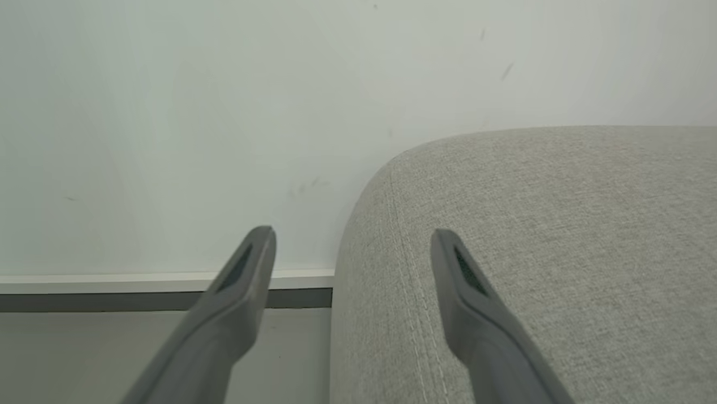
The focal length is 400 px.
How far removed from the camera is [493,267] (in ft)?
0.60

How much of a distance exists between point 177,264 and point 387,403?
477 mm

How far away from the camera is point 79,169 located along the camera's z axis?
0.47 m

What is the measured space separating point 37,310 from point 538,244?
2.302 feet

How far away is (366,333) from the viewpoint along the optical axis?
0.681 ft

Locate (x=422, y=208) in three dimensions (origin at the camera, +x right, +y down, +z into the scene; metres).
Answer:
(0.039, 0.004, 0.241)

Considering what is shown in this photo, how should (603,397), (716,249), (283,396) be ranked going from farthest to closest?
(283,396) → (716,249) → (603,397)

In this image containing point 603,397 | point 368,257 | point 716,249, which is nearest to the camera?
point 603,397

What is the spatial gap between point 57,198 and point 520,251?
0.55 m

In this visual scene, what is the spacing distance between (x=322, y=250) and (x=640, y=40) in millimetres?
447

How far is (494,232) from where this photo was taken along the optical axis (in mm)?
203

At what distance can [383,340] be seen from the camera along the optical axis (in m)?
0.19

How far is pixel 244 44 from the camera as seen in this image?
0.41 meters

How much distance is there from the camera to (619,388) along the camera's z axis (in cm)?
12.7

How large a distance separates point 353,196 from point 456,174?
0.26 meters

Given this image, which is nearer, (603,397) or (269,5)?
(603,397)

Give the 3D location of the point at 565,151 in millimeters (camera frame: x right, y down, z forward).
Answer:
(134, -33, 257)

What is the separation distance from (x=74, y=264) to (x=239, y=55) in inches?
15.34

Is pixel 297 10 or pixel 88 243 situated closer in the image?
pixel 297 10

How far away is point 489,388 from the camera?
71mm

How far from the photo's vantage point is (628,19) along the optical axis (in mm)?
406

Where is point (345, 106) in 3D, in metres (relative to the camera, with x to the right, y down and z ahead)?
(-0.014, -0.107, 0.447)

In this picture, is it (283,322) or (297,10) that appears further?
(283,322)
